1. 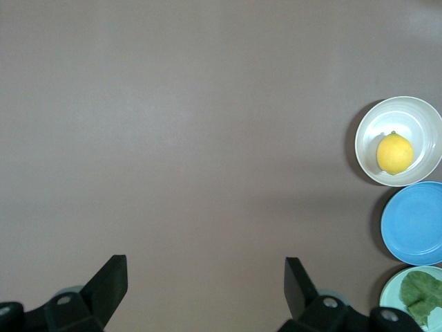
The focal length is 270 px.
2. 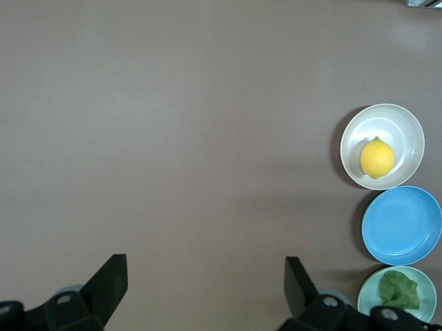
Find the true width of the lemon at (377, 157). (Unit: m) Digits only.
0.074
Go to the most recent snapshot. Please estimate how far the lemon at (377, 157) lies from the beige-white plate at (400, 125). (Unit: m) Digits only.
0.117
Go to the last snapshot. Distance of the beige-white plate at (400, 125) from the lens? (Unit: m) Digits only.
0.616
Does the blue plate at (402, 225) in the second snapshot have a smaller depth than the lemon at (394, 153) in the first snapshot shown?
No
